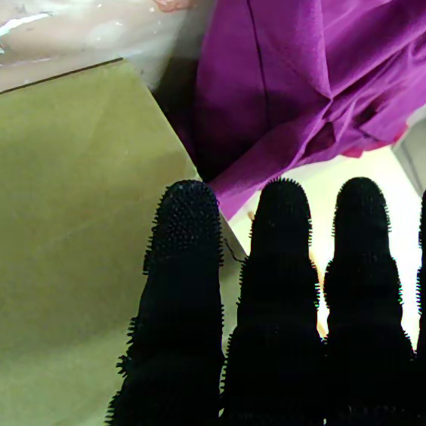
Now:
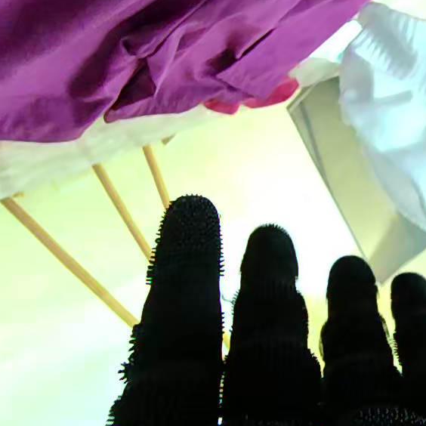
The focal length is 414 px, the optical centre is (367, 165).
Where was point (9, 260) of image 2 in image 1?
hidden
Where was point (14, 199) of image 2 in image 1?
hidden
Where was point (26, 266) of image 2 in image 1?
hidden
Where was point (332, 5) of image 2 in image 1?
out of view
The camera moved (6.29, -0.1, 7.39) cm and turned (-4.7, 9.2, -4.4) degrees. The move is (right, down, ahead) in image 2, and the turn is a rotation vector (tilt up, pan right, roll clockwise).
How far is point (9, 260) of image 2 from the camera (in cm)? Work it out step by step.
Match in image 1: hidden, so can't triangulate
Depth ≈ 45.5 cm
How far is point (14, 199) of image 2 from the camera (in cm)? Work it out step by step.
Match in image 1: hidden, so can't triangulate
Depth ≈ 46.9 cm
